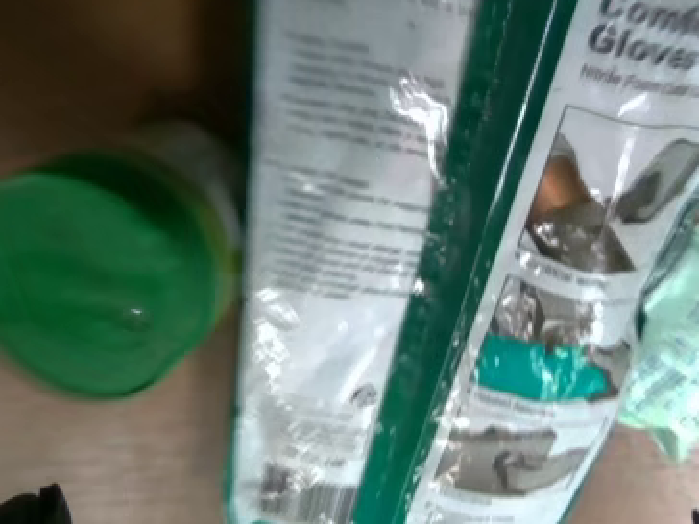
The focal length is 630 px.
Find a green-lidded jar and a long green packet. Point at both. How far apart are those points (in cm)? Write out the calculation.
Green-lidded jar: at (102, 238), depth: about 15.9 cm
Long green packet: at (456, 240), depth: about 17.6 cm
Offset in the image plane: about 9.3 cm
Depth offset = 17.6 - 15.9 = 1.7 cm
Distance = sqrt(offset in the image plane^2 + depth offset^2) = sqrt(9.3^2 + 1.7^2) = 9.5 cm
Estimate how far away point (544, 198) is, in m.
0.16
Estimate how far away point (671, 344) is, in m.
0.20
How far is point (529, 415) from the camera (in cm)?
20.0
